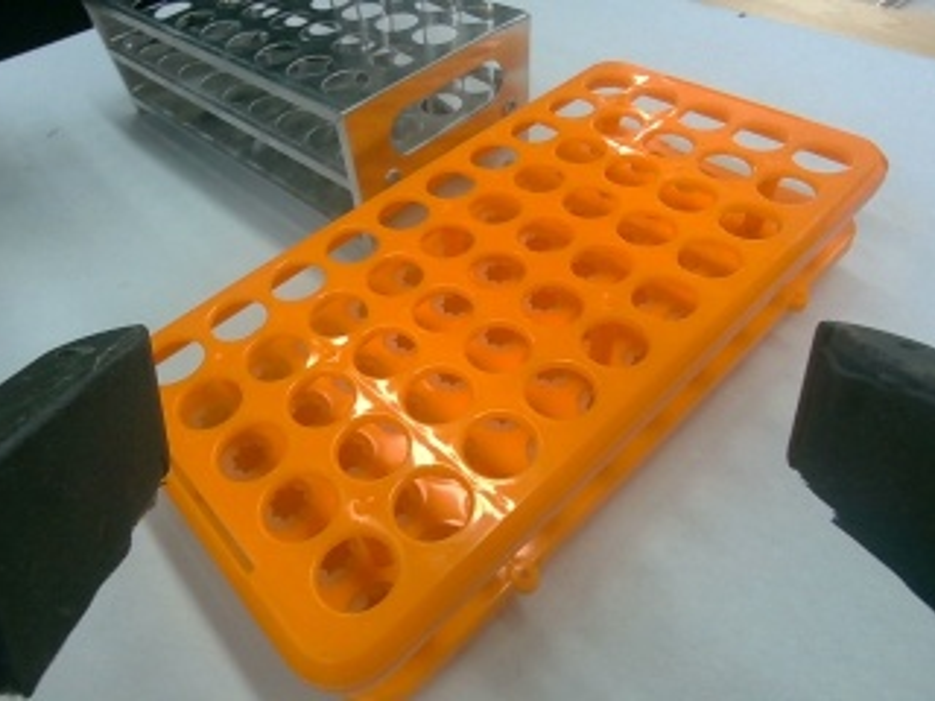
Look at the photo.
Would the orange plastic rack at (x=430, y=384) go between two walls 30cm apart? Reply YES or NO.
YES
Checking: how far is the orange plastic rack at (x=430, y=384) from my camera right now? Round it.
I'd estimate 17cm.
